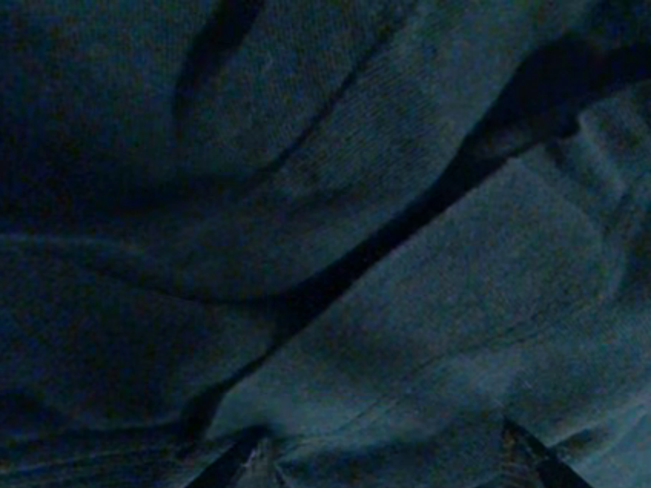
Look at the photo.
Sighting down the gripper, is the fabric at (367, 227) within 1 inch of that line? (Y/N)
N

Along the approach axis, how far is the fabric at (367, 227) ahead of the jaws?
0.7 centimetres more.

